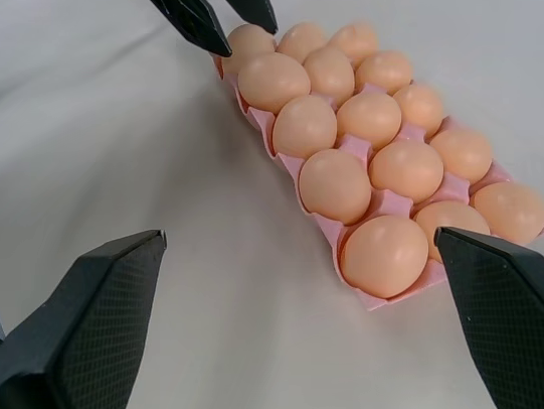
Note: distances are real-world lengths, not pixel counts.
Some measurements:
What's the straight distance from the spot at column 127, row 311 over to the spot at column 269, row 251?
0.158 m
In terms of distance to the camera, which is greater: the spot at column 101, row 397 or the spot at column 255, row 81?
the spot at column 255, row 81
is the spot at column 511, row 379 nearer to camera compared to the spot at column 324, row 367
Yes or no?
yes
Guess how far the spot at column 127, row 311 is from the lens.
0.077 m
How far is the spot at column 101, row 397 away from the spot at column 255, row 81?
0.226 m
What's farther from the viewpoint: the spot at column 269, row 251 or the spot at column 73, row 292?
the spot at column 269, row 251
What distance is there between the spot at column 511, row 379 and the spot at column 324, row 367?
0.133 m
